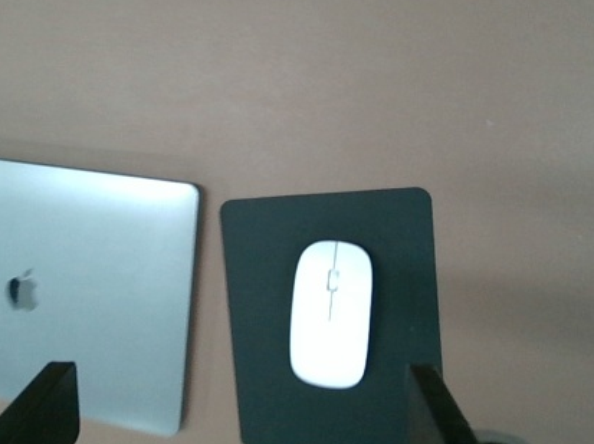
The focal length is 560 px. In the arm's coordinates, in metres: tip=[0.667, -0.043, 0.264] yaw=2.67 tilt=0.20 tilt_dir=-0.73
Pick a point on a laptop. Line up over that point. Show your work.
Laptop: at (36, 286)
Going straight down, the gripper lands at: (330, 253)
Gap right in the image ≈ -0.252 m
Gap up in the image ≈ -0.033 m
Image right, in the arm's axes = (cos(yaw), sin(yaw)) = (cos(2.67), sin(2.67)) = (-0.891, 0.454)
Image up, in the arm's axes = (-sin(yaw), cos(yaw)) = (-0.454, -0.891)
Move = gap right × image right + gap up × image up = -0.252 × (-0.891, 0.454) + (-0.033) × (-0.454, -0.891) = (0.240, -0.085) m
Goal = tip + move = (0.667, -0.043) + (0.240, -0.085) = (0.907, -0.128) m
Distance to move = √(0.240² + (-0.085)²) = 0.255 m
Lined up already (within 0.02 m)? 0.255 ≥ 0.02, so no
